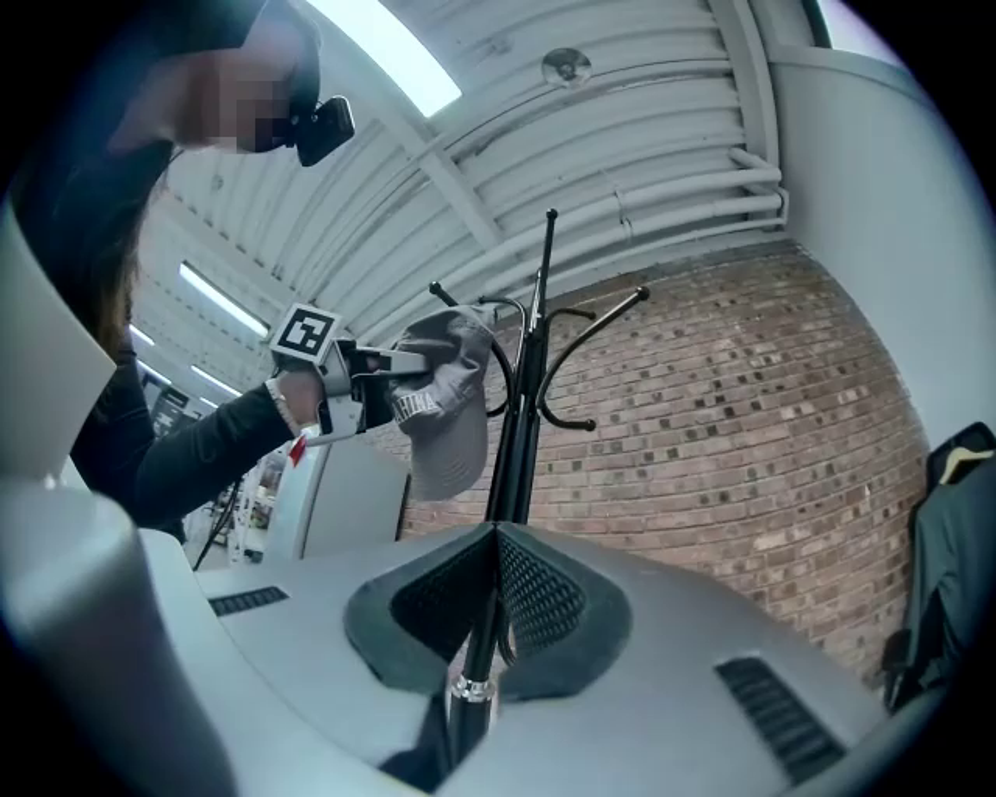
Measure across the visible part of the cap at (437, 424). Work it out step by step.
True span ~ 24.8 cm
Endpoints: (434, 500), (443, 311)
Apparent span = sqrt((443 - 434)**2 + (500 - 311)**2) = 189 px
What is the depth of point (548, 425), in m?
1.048
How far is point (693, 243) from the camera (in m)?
0.968
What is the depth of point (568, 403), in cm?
104.2
